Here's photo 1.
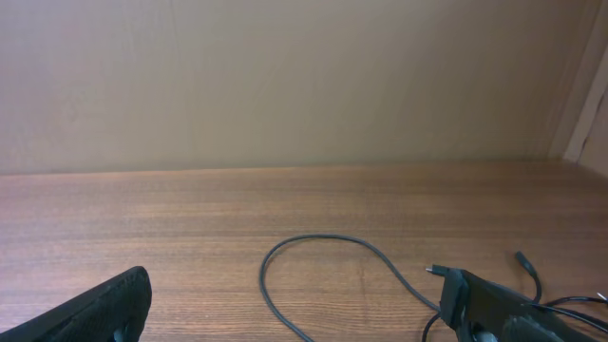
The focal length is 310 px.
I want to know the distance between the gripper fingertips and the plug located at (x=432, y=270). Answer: My estimate: 0.312 m.
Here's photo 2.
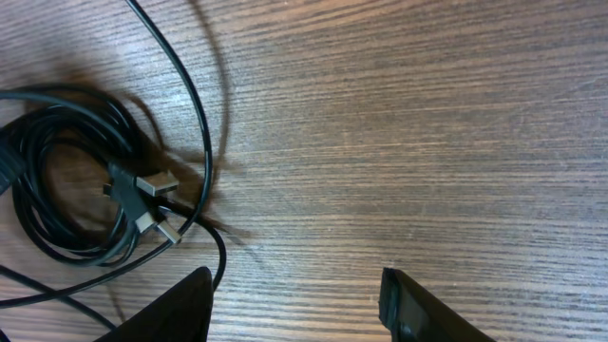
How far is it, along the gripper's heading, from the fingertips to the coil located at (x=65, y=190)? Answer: 0.094 m ahead.
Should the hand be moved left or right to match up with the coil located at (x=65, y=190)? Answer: Left, judging by the image.
